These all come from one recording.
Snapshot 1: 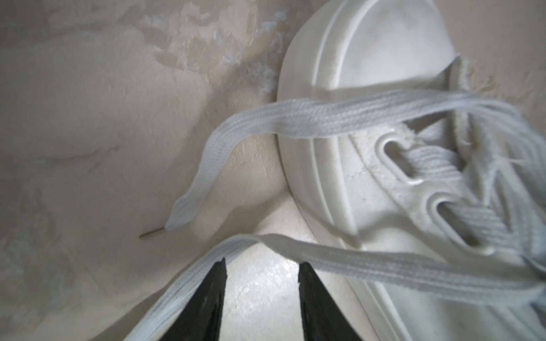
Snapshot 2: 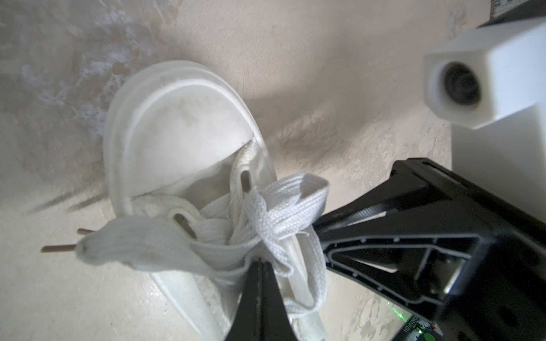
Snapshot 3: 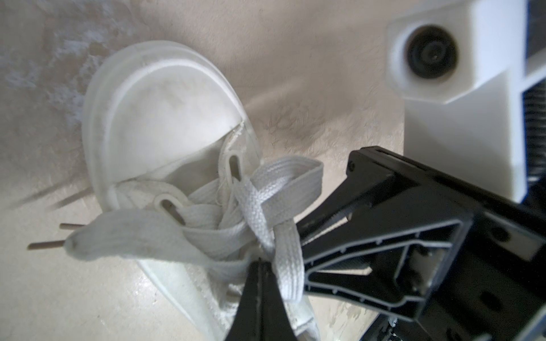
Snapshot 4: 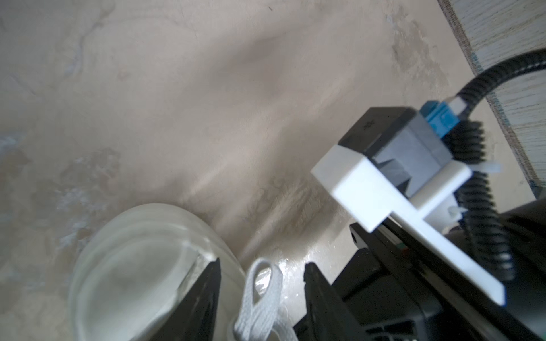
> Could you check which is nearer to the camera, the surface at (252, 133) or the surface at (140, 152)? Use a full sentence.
The surface at (252, 133) and the surface at (140, 152) differ in depth, and the closer of them is the surface at (140, 152).
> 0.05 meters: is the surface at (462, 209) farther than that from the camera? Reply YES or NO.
YES
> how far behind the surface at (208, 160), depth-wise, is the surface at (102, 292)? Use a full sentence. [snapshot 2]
Relative to the surface at (208, 160), the surface at (102, 292) is further back by 0.036 meters.
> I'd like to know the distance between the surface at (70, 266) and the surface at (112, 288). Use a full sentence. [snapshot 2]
As the crow flies, the surface at (70, 266) to the surface at (112, 288) is 0.030 meters.
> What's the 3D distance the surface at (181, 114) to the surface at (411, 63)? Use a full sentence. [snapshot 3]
The straight-line distance between the surface at (181, 114) and the surface at (411, 63) is 0.102 meters.
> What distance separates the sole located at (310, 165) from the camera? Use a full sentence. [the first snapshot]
As far as I can tell, the sole located at (310, 165) is 0.094 meters from the camera.
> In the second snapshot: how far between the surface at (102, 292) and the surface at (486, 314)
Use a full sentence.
A string stretched from the surface at (102, 292) to the surface at (486, 314) would measure 0.225 meters.
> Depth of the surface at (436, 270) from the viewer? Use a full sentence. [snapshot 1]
The z-distance from the camera to the surface at (436, 270) is 0.071 meters.
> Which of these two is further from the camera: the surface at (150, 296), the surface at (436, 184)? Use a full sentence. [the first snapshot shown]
Given the surface at (150, 296) and the surface at (436, 184), the farther one from the lens is the surface at (150, 296).
